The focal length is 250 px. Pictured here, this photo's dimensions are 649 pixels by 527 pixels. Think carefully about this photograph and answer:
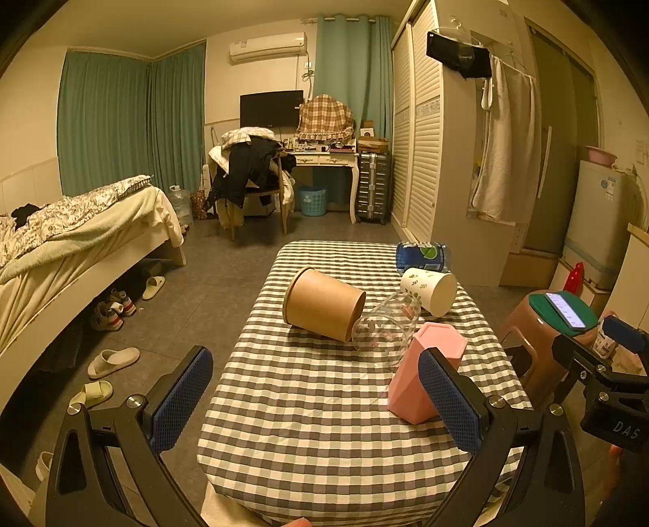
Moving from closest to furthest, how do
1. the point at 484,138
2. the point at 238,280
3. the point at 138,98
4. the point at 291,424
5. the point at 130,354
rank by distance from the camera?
the point at 291,424, the point at 130,354, the point at 484,138, the point at 238,280, the point at 138,98

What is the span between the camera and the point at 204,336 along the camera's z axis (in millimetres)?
1037

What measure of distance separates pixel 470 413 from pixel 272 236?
7.004ft

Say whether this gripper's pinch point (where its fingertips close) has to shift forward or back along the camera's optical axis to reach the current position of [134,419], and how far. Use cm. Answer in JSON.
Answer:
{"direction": "back", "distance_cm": 7.8}

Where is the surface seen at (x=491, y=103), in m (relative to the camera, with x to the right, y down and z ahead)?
(0.923, -0.909, 0.812)

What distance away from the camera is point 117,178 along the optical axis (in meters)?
2.19

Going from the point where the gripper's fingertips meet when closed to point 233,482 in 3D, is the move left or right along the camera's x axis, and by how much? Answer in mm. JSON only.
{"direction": "left", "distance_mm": 72}

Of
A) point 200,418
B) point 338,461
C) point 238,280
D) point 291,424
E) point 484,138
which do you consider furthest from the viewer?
point 238,280

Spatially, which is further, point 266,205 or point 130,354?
point 266,205

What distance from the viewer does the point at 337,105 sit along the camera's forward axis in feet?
7.08

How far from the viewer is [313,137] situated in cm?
225.8

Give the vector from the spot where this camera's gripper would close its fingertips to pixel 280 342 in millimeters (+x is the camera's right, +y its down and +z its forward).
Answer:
(-46, 53, 198)

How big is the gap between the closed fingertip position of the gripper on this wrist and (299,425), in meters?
0.14

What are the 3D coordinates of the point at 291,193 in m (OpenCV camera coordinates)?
(-0.193, -0.676, 1.933)

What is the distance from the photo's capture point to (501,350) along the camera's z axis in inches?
11.21

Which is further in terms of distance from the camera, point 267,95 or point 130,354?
point 267,95

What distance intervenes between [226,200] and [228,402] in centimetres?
192.5

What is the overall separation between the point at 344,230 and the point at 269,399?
2124 millimetres

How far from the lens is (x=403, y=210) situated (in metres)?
2.04

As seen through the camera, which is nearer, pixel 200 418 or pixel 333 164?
pixel 200 418

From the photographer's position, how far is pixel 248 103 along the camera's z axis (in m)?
2.26

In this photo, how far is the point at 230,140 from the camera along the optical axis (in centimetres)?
147.2

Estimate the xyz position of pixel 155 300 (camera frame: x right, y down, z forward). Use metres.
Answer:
(-0.935, 0.137, 1.252)

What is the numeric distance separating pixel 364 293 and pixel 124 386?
101.8 centimetres

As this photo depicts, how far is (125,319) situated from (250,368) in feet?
4.14

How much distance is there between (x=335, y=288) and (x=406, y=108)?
2.19 m

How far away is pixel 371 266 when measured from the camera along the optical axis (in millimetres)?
526
